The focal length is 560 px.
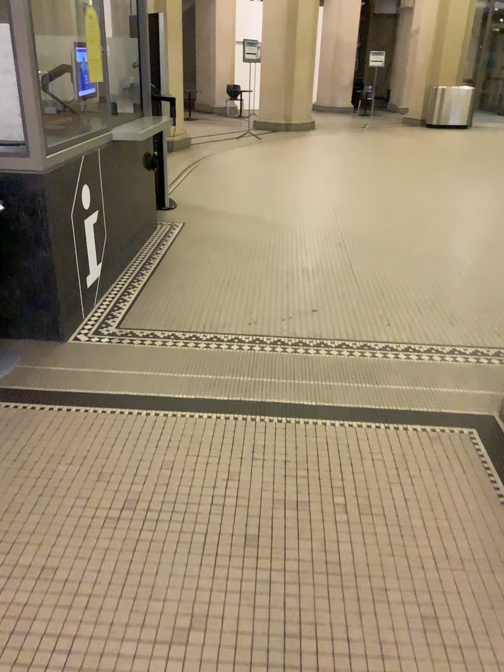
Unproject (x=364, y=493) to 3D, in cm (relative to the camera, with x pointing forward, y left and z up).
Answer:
(209, -43, -62)

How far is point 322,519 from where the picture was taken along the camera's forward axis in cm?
196

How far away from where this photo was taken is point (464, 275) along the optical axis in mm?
4312

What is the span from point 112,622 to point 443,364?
2.12m

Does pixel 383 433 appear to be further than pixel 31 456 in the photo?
Yes

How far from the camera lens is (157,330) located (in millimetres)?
3283

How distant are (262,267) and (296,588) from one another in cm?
291

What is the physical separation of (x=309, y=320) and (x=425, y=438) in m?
1.25

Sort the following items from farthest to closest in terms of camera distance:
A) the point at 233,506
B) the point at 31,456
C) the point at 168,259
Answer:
1. the point at 168,259
2. the point at 31,456
3. the point at 233,506

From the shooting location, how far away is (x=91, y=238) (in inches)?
136

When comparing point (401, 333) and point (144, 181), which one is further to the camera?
point (144, 181)

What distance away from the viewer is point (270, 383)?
2.78m

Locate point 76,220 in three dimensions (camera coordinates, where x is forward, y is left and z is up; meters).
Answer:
(3.15, 0.99, 0.61)

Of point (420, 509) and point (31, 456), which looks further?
point (31, 456)

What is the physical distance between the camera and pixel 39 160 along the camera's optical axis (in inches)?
106

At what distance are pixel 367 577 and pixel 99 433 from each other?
1.24m

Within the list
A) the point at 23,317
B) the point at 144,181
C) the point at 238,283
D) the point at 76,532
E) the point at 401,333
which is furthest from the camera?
the point at 144,181

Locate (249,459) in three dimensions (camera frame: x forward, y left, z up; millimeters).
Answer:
(2264, 6, -531)

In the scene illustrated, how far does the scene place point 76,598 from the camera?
164cm

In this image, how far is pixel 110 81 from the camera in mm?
4598

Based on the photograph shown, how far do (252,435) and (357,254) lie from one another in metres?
2.66

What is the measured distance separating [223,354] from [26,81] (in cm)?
162

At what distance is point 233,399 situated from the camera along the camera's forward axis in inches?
104
